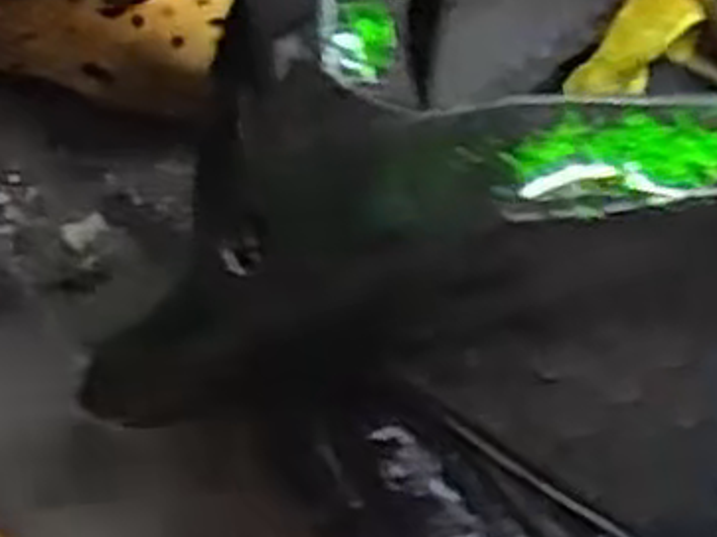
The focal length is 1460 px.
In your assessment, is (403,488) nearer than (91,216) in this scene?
Yes

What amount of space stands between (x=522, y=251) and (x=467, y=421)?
0.058 m

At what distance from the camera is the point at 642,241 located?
457 mm

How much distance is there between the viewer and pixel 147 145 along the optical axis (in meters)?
0.856

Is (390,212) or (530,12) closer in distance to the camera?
(390,212)

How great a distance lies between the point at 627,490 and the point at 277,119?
17.0 centimetres

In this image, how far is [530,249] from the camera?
1.519 feet

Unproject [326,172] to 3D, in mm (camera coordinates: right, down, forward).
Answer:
(-10, -31, 469)

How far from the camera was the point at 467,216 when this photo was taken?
0.452 metres

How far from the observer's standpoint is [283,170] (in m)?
0.484

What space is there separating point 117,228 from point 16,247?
0.055 meters

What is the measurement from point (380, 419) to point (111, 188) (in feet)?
1.286

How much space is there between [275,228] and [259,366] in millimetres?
58

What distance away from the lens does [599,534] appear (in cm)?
47.4

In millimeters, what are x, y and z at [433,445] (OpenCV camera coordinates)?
(24, 57, 473)

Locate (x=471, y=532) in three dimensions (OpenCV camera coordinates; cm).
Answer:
(3.6, 8.4, 46.5)

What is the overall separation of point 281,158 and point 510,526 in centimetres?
14.2

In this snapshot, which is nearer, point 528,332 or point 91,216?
point 528,332

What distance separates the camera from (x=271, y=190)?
0.483 metres

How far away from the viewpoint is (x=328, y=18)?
0.504 metres

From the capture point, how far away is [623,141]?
439 mm
